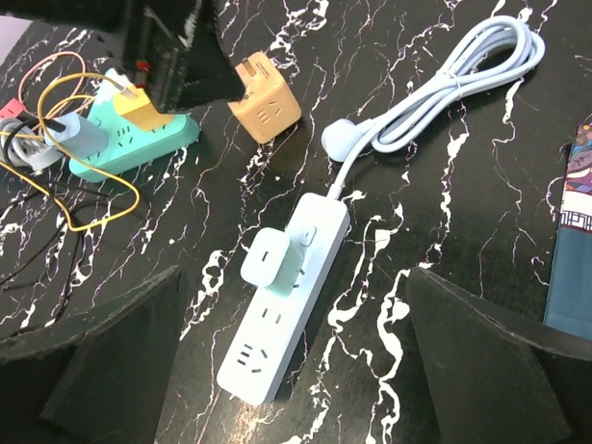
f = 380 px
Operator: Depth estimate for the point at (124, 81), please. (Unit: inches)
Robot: 17.0
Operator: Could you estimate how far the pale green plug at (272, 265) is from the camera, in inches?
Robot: 10.5
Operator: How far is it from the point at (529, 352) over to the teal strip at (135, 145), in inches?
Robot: 16.6
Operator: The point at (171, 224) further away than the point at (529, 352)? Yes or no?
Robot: Yes.
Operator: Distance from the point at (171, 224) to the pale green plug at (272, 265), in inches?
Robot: 6.8
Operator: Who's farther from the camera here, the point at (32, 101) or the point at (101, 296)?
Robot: point at (32, 101)
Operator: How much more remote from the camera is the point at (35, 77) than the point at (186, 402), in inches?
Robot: 10.3
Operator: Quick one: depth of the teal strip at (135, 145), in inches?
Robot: 16.3
